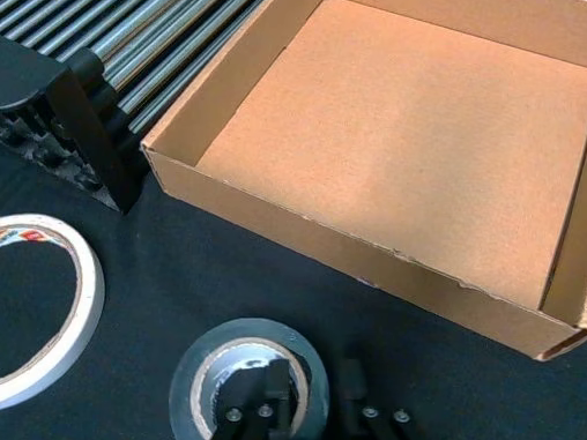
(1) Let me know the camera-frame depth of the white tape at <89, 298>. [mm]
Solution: 204mm
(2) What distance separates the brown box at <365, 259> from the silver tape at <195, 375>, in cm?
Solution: 8.5cm
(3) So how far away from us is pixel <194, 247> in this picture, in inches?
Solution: 8.9in
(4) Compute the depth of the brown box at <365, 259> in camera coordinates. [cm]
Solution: 19.3cm
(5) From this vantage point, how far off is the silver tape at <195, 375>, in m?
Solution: 0.181m
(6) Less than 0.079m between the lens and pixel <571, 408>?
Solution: No
